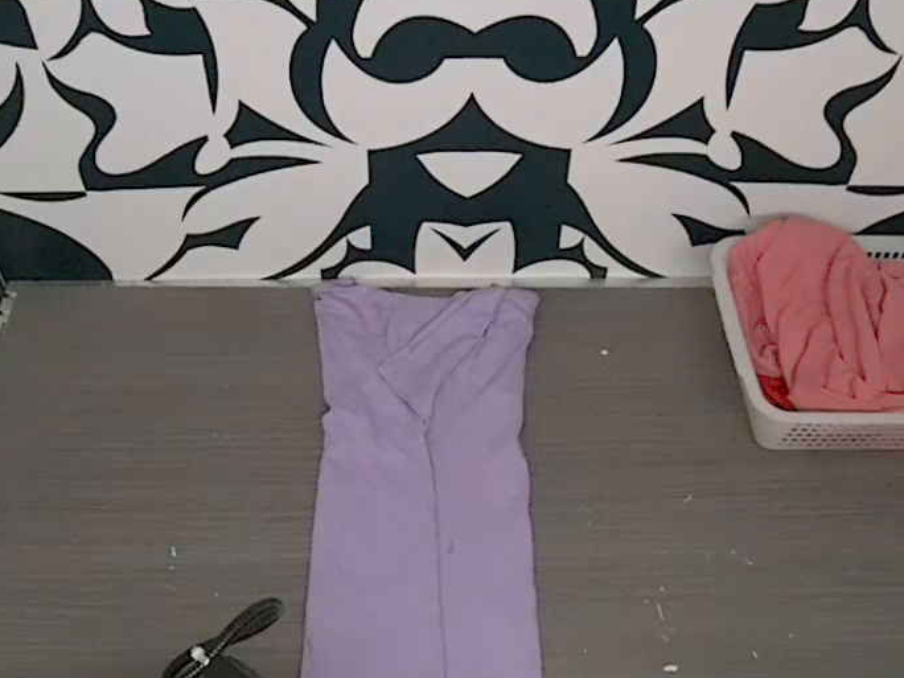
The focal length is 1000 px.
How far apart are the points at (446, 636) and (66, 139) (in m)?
0.68
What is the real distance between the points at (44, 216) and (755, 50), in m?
0.83
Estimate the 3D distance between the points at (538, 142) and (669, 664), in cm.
58.5
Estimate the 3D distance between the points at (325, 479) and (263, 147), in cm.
38.5
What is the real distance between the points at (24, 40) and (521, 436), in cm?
65.9
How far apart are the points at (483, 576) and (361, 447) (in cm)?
19.8
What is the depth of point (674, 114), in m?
1.11
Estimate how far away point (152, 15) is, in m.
1.01
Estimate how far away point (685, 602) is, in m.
0.97
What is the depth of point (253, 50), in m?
1.04
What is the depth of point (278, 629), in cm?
75.3
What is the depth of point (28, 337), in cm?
122.9
